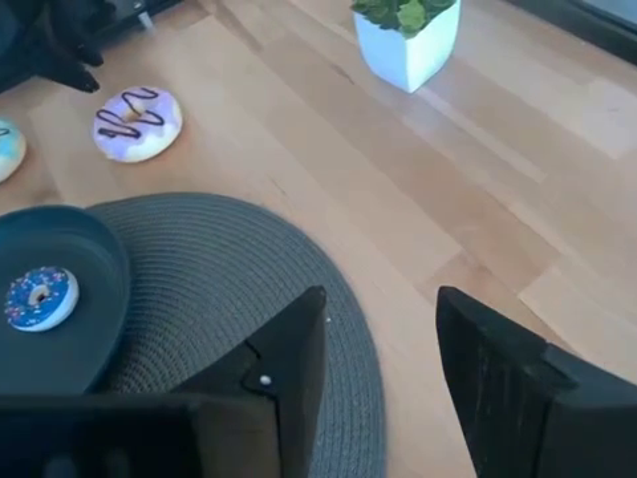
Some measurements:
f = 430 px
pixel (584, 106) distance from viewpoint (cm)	35
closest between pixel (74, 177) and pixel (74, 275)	pixel (74, 275)
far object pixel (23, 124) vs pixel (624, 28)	pixel (23, 124)
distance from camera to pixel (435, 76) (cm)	40
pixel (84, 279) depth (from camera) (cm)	35
